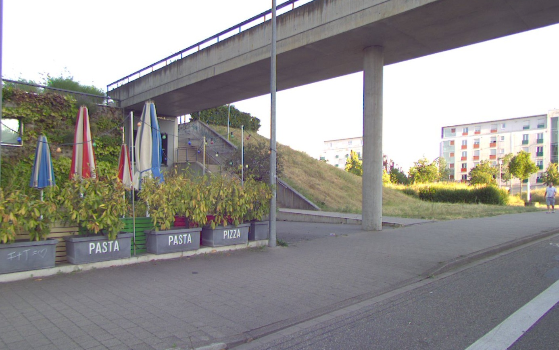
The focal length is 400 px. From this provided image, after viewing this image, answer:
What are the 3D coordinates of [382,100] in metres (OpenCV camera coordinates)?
(3.16, -2.23, 12.92)

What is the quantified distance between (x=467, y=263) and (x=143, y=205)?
6.28m

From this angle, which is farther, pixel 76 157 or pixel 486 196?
pixel 486 196

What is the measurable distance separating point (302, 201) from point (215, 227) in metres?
13.2

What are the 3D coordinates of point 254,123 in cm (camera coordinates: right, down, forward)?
(-200, -394, 3178)

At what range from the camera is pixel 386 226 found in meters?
13.3

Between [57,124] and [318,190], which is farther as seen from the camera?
[318,190]

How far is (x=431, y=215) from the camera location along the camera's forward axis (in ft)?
57.8

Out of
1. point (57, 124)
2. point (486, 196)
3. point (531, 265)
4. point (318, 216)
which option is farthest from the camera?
point (486, 196)

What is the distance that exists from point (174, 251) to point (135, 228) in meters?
0.86

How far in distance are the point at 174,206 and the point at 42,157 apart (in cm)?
1027

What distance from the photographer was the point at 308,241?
383 inches

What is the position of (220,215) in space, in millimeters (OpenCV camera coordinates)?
(-1221, 789, 8062)

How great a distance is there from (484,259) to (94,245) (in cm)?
755

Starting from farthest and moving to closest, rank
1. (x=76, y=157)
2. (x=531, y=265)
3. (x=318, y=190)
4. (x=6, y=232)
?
(x=318, y=190) > (x=76, y=157) > (x=531, y=265) > (x=6, y=232)

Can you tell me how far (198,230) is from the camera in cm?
837

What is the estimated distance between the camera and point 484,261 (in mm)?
8403

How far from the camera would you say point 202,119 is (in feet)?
90.3

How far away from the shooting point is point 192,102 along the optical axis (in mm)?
20388

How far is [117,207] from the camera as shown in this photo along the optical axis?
6.49 metres

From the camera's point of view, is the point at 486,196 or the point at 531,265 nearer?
the point at 531,265

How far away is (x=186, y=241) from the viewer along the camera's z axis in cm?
744

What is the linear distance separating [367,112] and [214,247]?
7077 mm
